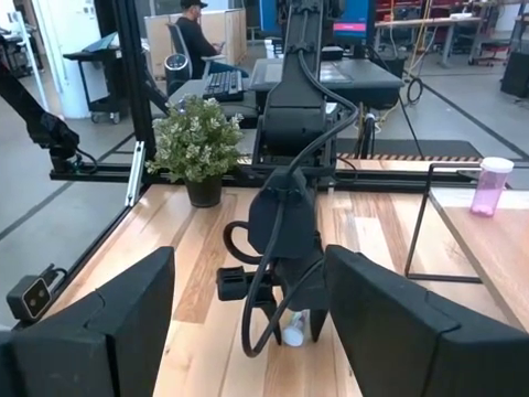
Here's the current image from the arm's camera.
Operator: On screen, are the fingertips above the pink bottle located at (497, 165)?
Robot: No.
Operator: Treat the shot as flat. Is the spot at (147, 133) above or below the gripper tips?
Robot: In the shot, the spot at (147, 133) is above the gripper tips.
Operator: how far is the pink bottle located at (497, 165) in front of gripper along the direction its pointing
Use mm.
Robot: 263mm or so.
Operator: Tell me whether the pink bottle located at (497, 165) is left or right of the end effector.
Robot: I'm going with right.
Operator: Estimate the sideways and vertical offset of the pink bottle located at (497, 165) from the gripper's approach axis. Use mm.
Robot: You'd move 282mm right and 41mm down.
